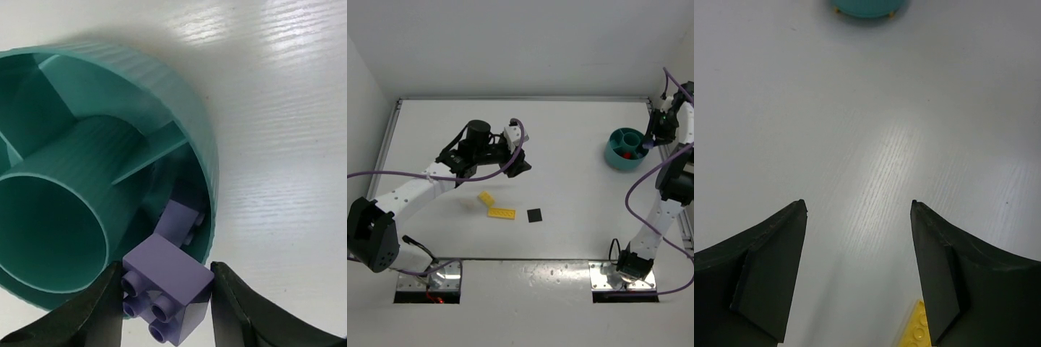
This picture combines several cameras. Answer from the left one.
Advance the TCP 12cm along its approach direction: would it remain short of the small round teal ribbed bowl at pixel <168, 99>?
No.

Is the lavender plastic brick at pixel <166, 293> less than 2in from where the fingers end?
Yes.

